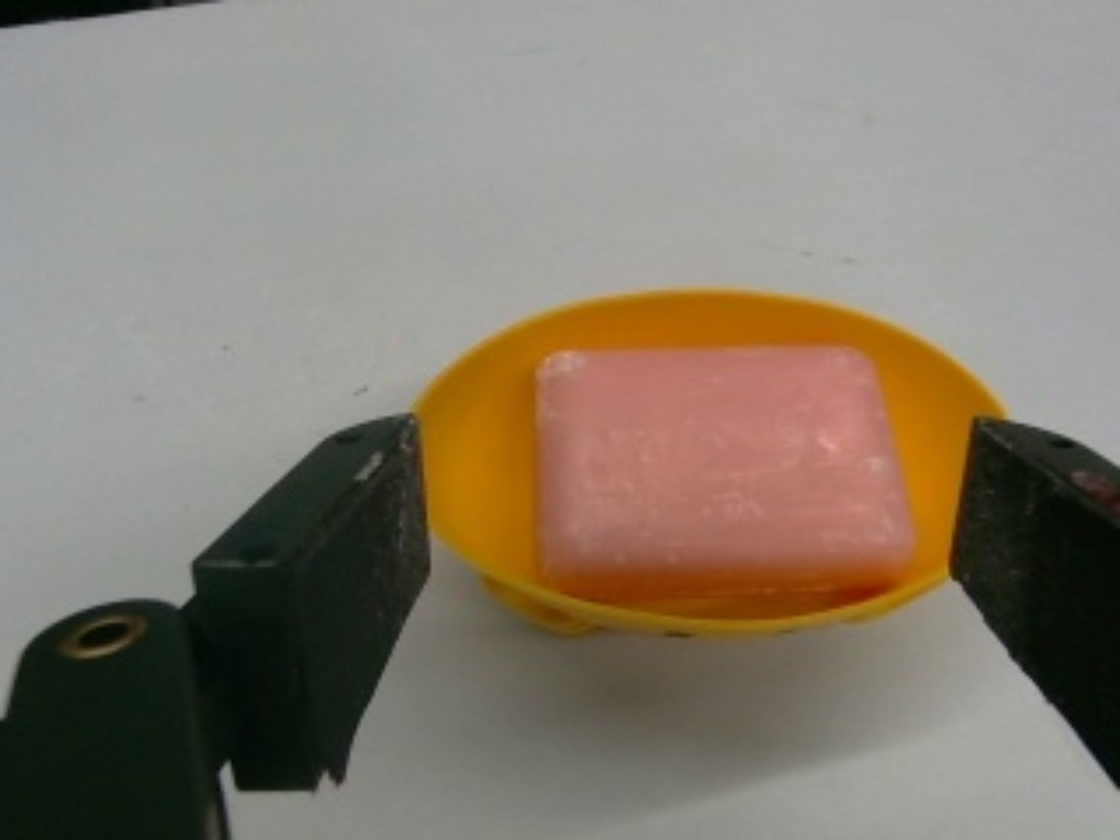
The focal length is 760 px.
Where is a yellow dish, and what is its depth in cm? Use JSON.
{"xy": [474, 411], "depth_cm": 16.6}
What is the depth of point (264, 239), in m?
0.243
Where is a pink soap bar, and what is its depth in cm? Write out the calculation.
Pixel: (719, 474)
Edge pixels: (539, 477), (899, 469)
Span in the image = √((899 - 539)² + (477 - 469)²) = 360 px
True span ≈ 7.3 cm
Distance = focal length · true span / span in the image = 760 · 7.3 / 360 = 15.4 cm
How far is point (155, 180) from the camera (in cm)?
25.3
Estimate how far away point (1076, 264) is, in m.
0.258
